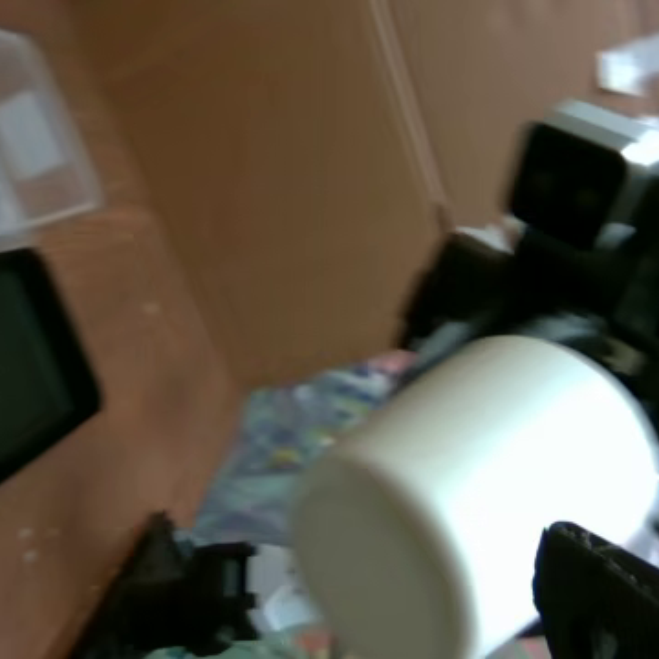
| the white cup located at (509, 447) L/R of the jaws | right |
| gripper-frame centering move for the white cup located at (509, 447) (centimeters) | 7 to the right and 2 down |
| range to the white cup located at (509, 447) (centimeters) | 15 |
